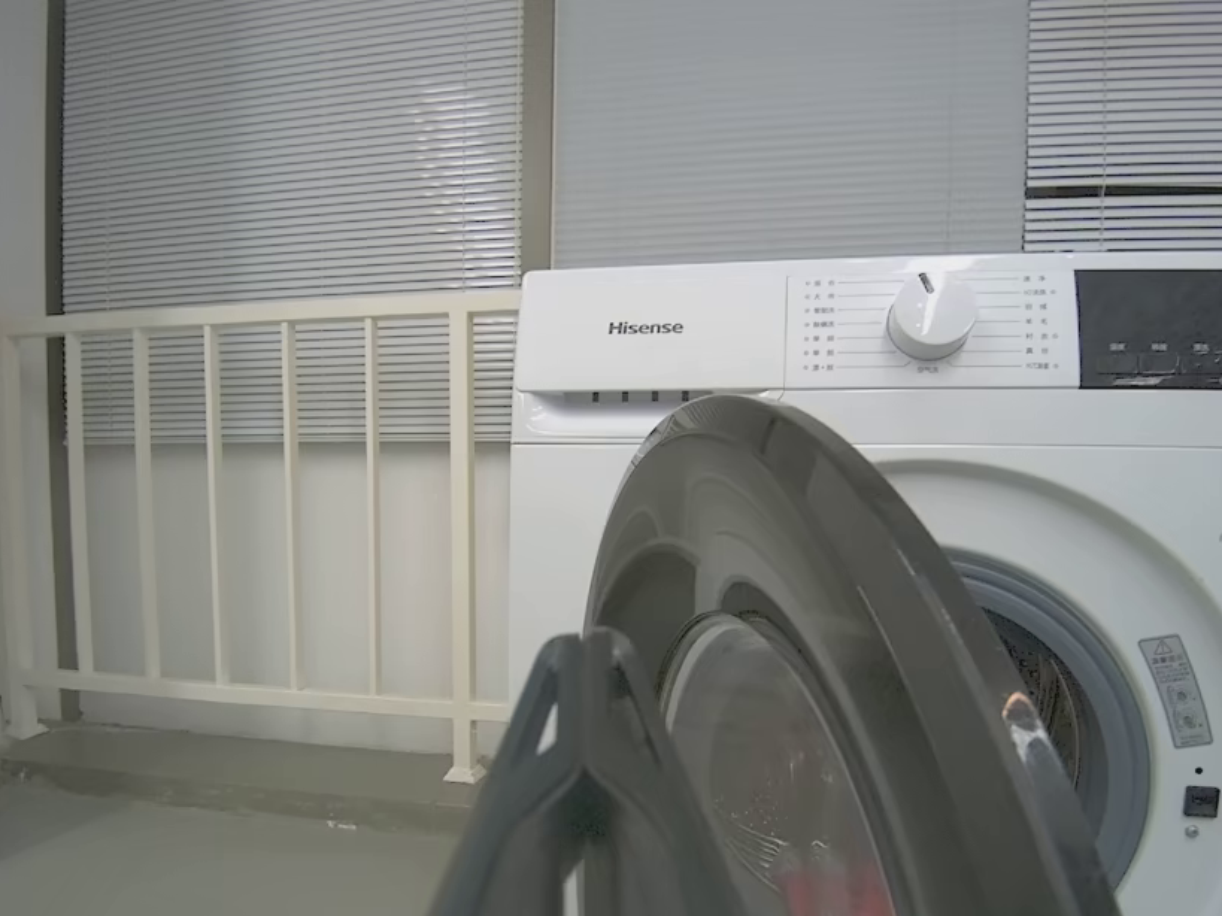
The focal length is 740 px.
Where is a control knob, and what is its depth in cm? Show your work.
Location: (934, 308)
Edges: (911, 356), (951, 278)
Size in pixels = sqrt((951 - 911)**2 + (356 - 278)**2) = 88 px
Physical size ~ 5.6 cm
Depth = focal length * physical size / size in pixels = 740 * 5.6 / 88 = 47.1 cm
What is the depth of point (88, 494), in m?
1.403
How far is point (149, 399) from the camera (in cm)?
133.6
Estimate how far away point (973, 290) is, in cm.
48.3
